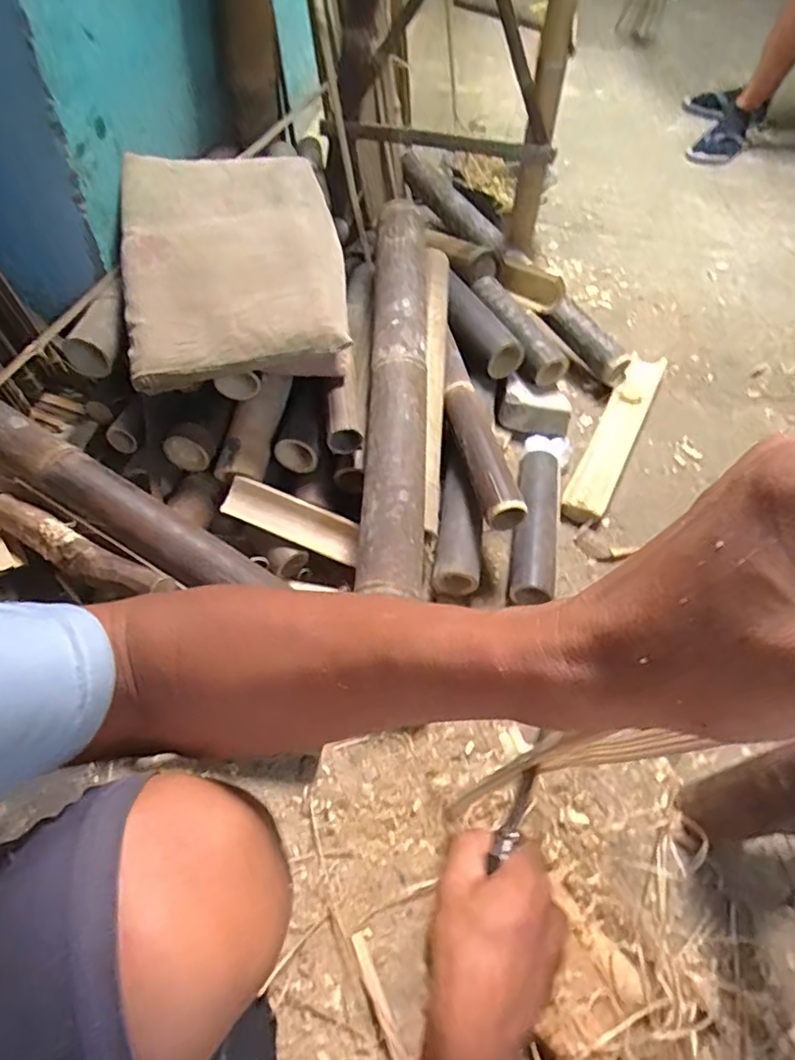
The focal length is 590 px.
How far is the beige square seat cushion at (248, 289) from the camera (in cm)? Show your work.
Opposite edges: (150, 156), (150, 395)
True size ≈ 34.3 cm
Size in pixels = 395 - 156 = 239 px
Depth = focal length * true size / size in pixels = 590 * 34.3 / 239 = 84.7 cm
